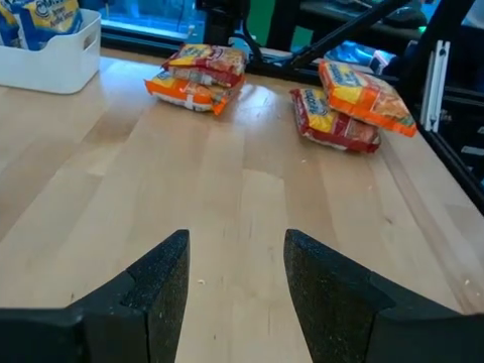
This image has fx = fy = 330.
Question: How far in the gripper's pointing direction does the orange Maruchan packet at (x=362, y=96) lie beyond the fingertips? No need to be exact. Reply in plain English.
Answer: The orange Maruchan packet at (x=362, y=96): 12 inches.

Question: How far ahead, along the approach direction, is the blue-and-yellow packet at (x=48, y=18) from the gripper fingers? No need to be exact. Reply in plain English.
Answer: About 14 inches, forward only.

Question: What's the left-right separation from the fingertips to the blue-and-yellow packet at (x=48, y=18)? No need to be exact. Reply in plain English.
Answer: For the blue-and-yellow packet at (x=48, y=18): 8 inches to the left.

Question: Determine the left-right offset of the orange Maruchan packet at (x=362, y=96) from the fingertips. No need to be exact. Reply in plain English.
Answer: Just about 7 inches to the right.

Question: Measure how far the blue-and-yellow packet at (x=48, y=18) sits above or below the gripper's centerline in the wrist view. No need to be exact. Reply in plain English.
Answer: Offset is 4 inches up.

